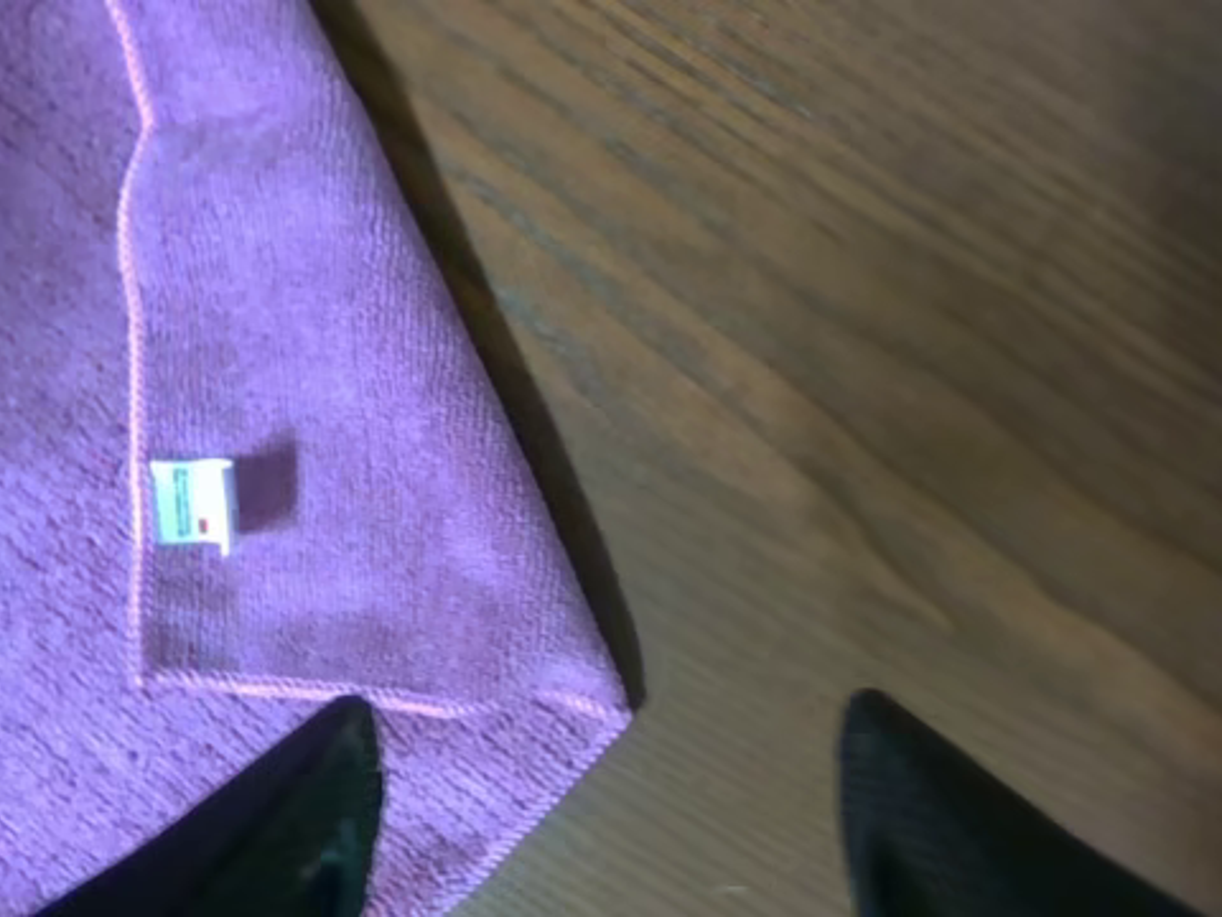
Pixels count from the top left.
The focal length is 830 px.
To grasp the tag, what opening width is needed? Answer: 21 mm
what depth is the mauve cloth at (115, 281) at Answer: 214 mm
